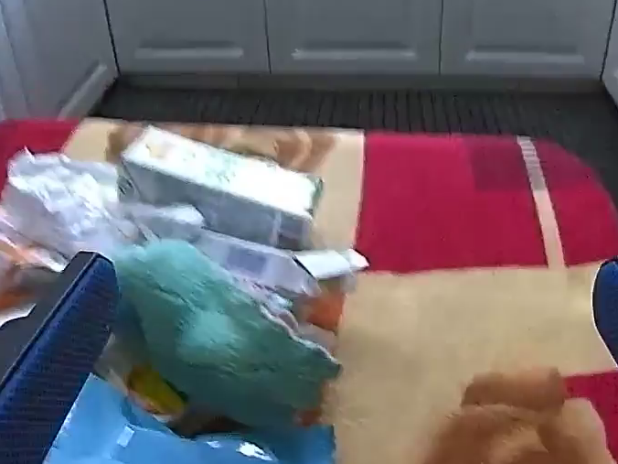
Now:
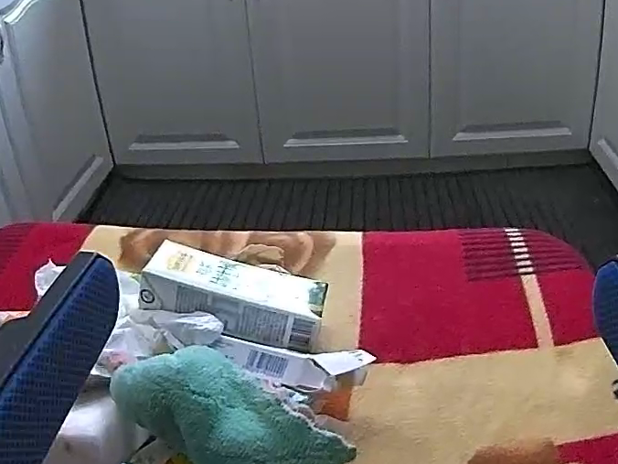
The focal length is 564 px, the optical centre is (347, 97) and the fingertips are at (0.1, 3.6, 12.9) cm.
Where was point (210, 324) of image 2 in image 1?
[191, 217]
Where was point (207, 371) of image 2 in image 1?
[178, 267]
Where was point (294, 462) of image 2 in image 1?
[269, 375]
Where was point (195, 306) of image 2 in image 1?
[176, 197]
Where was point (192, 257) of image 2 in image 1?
[178, 146]
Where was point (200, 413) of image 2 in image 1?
[167, 314]
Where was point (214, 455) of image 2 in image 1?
[180, 363]
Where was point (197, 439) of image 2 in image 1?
[163, 344]
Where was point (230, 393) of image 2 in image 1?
[203, 294]
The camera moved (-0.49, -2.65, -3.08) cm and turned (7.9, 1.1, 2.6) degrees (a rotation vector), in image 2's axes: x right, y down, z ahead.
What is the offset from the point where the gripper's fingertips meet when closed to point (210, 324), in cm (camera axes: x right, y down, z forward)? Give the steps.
In image 1: (191, 217)
Lens distortion: too large to triangulate
Depth by eye ≈ 31.5 cm
Right of the camera ≈ -8.3 cm
Down from the camera ≈ 13.7 cm
From the fingertips = (right, down, depth) - fingertips = (-8.3, 13.7, 31.5) - (0.1, 3.6, 12.9) = (-8.4, 10.1, 18.6) cm
Between the fingers? no
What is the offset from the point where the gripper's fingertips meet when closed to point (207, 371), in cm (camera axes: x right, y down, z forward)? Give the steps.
In image 1: (178, 267)
Lens distortion: too large to triangulate
Depth by eye ≈ 25.2 cm
Right of the camera ≈ -7.0 cm
Down from the camera ≈ 13.6 cm
From the fingertips = (right, down, depth) - fingertips = (-7.0, 13.6, 25.2) - (0.1, 3.6, 12.9) = (-7.1, 10.0, 12.3) cm
Between the fingers? no
